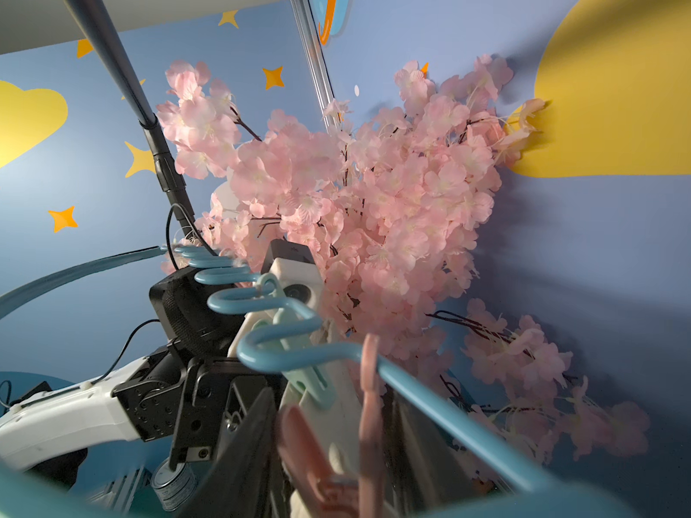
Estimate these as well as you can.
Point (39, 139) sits 57.7 centimetres from the camera.
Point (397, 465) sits 8.9 centimetres from the camera.
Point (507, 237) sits 35.2 centimetres from the camera.
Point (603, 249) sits 26.7 centimetres from the camera.
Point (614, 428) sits 27.4 centimetres from the camera.
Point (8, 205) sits 58.0 centimetres from the camera.
